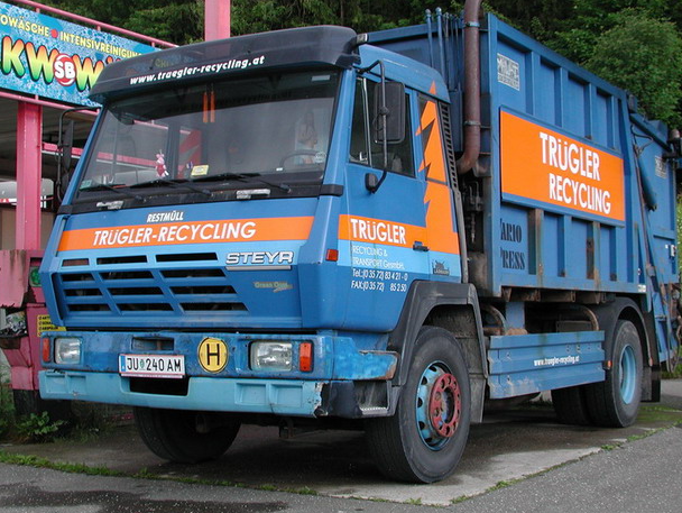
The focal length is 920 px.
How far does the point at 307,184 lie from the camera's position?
564cm

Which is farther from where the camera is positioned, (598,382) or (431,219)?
(598,382)

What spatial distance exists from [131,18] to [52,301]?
2402cm

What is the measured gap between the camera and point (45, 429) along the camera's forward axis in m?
8.21

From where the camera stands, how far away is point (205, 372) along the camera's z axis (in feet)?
18.7

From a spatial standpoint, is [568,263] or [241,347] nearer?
[241,347]

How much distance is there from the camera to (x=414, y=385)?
6096 millimetres

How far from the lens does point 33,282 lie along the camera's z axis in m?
8.42

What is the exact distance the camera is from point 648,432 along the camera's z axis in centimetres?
888

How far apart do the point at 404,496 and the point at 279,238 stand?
1861mm

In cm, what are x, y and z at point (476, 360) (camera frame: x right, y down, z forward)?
(102, 79, 691)

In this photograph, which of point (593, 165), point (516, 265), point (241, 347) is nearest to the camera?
point (241, 347)

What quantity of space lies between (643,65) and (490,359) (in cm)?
1643

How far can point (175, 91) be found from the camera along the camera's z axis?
6.44 meters

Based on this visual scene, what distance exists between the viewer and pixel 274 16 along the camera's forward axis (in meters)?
26.3

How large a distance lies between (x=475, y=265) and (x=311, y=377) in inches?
84.4

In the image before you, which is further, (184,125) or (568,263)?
(568,263)

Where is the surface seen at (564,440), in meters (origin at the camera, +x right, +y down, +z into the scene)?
(2.08, 1.71, 8.51)

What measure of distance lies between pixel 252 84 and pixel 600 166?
176 inches

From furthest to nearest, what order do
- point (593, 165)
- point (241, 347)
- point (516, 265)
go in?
1. point (593, 165)
2. point (516, 265)
3. point (241, 347)

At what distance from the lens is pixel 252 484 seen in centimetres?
643

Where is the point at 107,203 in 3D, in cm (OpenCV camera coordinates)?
(-160, -36, 631)

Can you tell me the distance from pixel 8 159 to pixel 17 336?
533 centimetres
